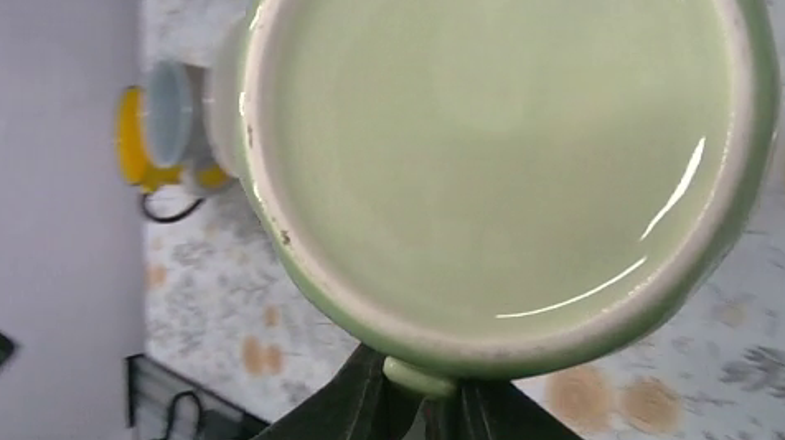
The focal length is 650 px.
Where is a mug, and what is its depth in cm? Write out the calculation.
Location: (508, 70)
Edges: (239, 126), (774, 126)
Apparent span = 774 - 239 = 535 px
Physical span ≈ 7.4 cm
Depth = focal length × physical span / apparent span = 650 × 7.4 / 535 = 9.0 cm
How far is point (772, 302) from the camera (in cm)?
28.2
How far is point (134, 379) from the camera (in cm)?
82.7
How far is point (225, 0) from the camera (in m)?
0.612
